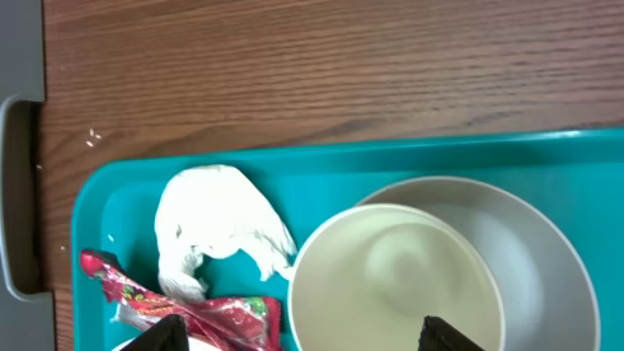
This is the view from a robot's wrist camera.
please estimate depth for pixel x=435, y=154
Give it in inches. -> Approx. 8.7 in.
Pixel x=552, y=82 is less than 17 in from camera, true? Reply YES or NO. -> YES.
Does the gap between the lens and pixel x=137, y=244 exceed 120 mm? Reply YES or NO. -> YES.
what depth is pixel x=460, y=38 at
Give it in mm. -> Approx. 229 mm.
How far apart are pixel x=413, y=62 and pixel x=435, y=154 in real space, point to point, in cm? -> Approx. 5.5 cm.
